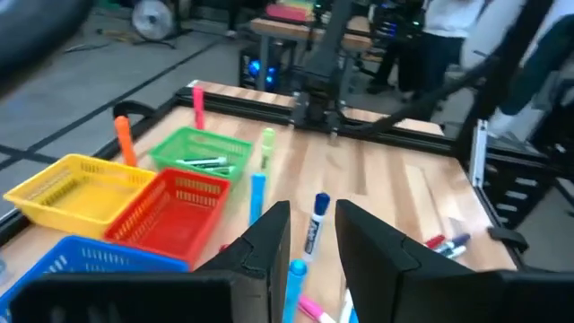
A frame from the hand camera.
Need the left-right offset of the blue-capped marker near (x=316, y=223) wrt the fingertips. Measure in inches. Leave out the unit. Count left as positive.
-0.9

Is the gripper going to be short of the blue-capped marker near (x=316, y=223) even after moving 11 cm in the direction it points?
Yes.

